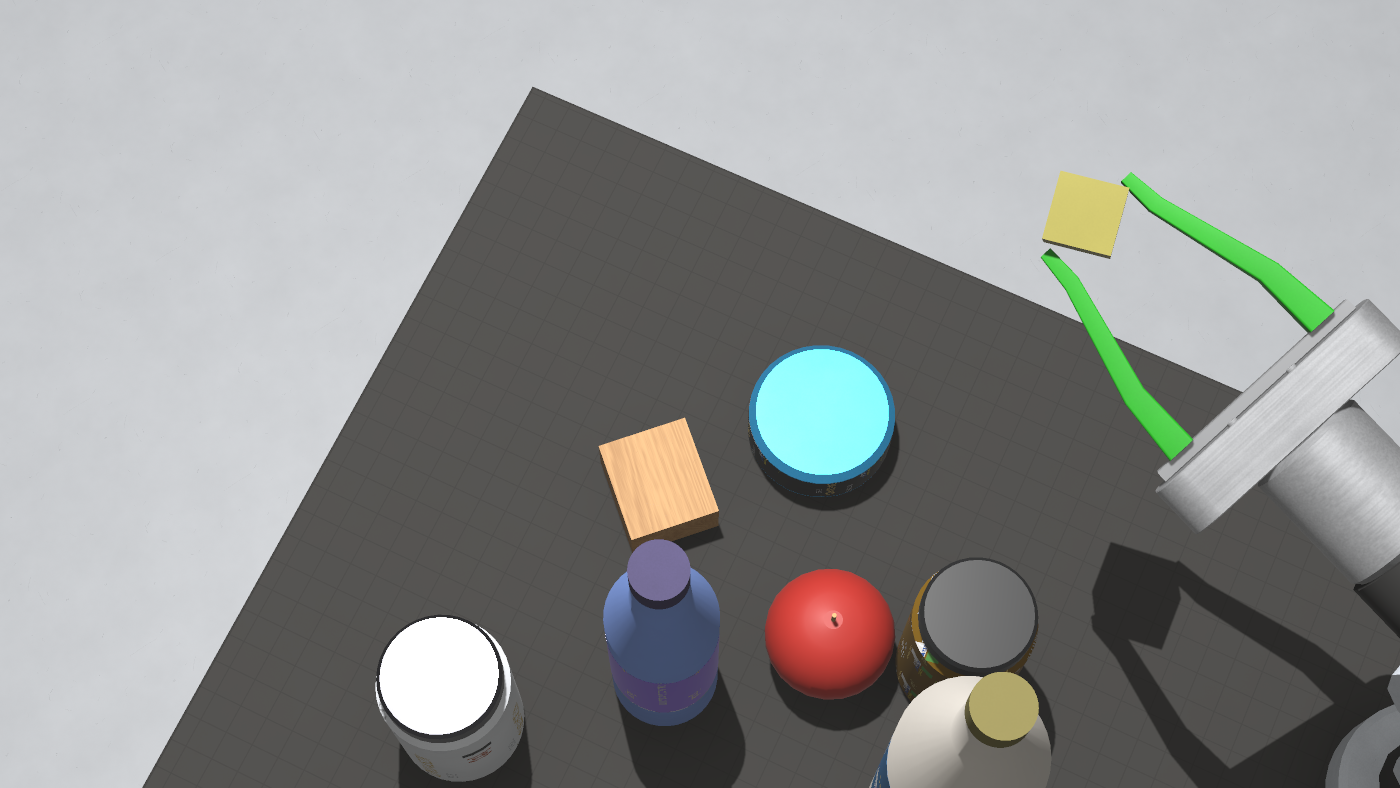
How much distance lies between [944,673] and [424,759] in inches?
11.07

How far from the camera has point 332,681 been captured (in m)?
1.254

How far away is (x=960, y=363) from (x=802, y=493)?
12.8 cm

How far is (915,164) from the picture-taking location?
231.5 cm

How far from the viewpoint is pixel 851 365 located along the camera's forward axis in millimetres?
1281

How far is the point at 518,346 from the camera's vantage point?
52.05 inches

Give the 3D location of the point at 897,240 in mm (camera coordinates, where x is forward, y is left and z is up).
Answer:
(2286, -205, 160)

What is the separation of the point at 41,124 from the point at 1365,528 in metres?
1.737

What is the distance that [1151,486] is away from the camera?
1294mm

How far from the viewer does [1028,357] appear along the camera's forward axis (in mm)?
1320

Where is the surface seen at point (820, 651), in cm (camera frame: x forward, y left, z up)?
(119.5, -6.6, -14.0)

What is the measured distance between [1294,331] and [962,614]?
1.224m

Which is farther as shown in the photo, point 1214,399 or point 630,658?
point 1214,399

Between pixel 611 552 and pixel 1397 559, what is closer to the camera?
pixel 1397 559

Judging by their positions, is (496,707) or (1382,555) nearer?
(1382,555)

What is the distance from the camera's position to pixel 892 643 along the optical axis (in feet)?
3.997

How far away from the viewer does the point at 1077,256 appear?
2281 mm
